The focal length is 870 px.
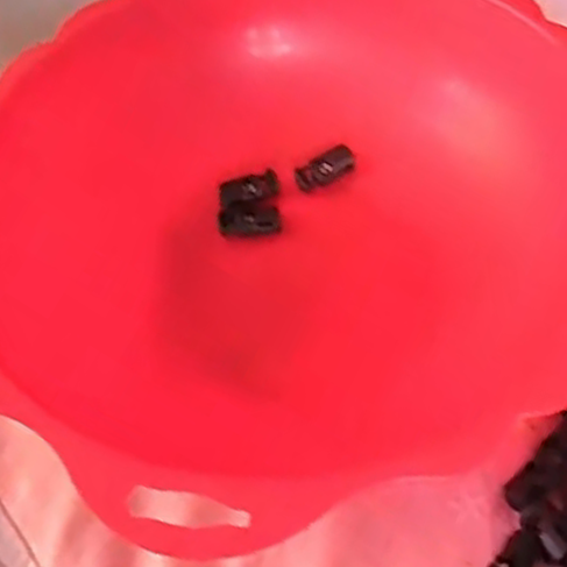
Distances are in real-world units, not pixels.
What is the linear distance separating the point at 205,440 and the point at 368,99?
14.6 cm

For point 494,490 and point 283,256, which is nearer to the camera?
point 494,490

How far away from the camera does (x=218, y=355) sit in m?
0.335

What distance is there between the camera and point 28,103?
1.138ft

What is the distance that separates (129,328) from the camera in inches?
13.25

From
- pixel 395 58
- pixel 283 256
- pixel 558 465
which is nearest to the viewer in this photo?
pixel 558 465

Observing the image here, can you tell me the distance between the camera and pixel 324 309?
35.3 cm

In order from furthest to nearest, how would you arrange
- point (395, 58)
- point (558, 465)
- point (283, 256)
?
point (283, 256) > point (395, 58) > point (558, 465)

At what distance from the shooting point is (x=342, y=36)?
339mm

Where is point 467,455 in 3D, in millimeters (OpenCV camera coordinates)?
(67, 63, 312)

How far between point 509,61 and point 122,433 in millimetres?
195

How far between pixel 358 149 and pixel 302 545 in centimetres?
17.8

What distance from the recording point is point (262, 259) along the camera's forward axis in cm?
36.9

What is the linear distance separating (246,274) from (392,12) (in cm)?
12.1

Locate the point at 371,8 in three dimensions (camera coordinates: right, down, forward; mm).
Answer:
(35, -109, 348)

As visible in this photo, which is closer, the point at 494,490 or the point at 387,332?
the point at 494,490

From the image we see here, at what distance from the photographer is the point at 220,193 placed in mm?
385

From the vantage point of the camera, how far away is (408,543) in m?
0.295

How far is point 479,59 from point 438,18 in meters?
0.028

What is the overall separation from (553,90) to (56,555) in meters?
0.243

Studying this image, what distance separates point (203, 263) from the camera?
36.7cm

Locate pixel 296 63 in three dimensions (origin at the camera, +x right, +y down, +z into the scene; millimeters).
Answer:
(5, -86, 342)

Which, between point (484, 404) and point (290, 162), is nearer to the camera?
point (484, 404)
